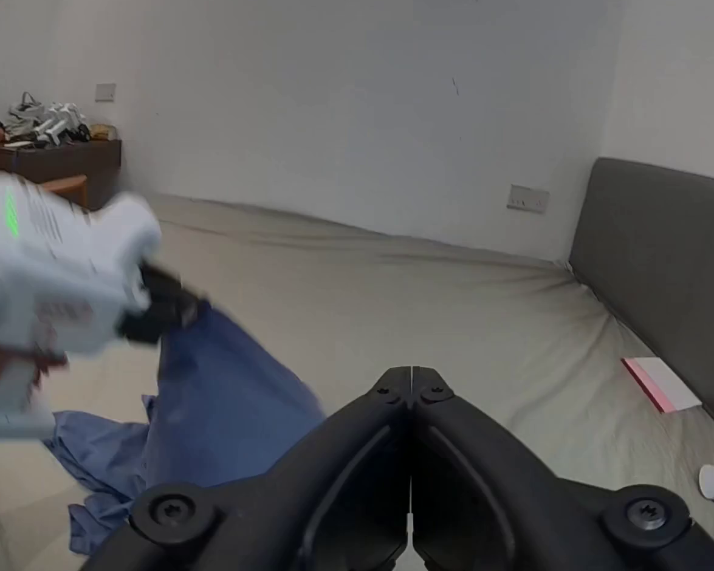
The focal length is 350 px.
Looking at this photo, what's the depth of pixel (340, 152) (centimetres)? Number only.

132

From where this photo was taken, how far away is pixel (233, 124) (centimetres)? Number only.

134

How much further away from here is pixel (194, 198) than pixel (311, 112) (centimetres)? Number only.

25

Estimate the distance from the camera to pixel (338, 13). Use centimetres. Number only.

108

Which would the camera see as farther away: pixel (439, 144) or pixel (387, 285)?

pixel (439, 144)

Pixel (387, 285) is how far from pixel (194, 198) (centimetres)? Number only.

109

